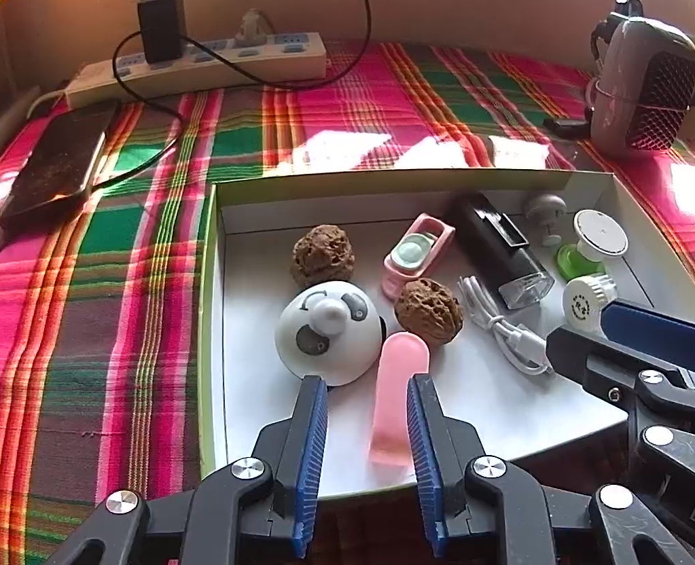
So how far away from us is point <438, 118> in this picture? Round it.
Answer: Looks like 32 centimeters.
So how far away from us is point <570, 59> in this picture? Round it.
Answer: Looks like 46 centimeters.
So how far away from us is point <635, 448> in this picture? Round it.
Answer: Looks like 8 centimeters.
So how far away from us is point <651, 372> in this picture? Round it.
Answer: Looks like 9 centimeters.
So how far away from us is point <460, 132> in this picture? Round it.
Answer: Looks like 30 centimeters.
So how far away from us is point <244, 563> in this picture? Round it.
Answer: Looks like 6 centimeters.
